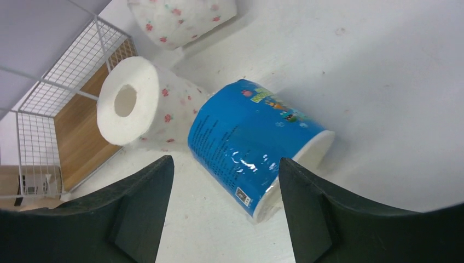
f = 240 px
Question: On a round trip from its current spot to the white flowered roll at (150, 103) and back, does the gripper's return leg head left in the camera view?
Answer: no

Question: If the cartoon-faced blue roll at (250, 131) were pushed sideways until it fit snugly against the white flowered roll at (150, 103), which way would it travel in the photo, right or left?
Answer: left

